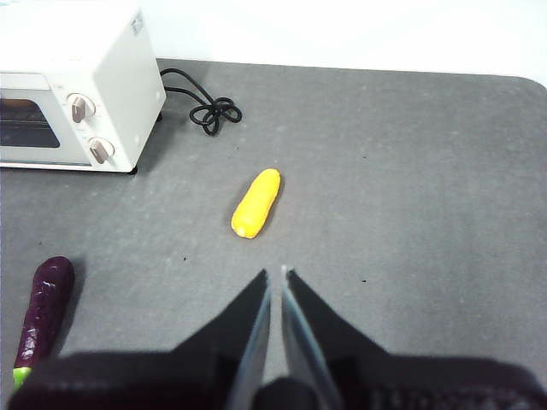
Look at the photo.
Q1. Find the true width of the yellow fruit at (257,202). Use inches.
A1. 1.8 inches

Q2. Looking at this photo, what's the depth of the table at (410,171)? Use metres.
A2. 0.643 metres

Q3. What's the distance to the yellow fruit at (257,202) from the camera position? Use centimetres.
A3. 55.2 centimetres

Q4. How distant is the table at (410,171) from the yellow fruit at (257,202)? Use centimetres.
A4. 27.1 centimetres

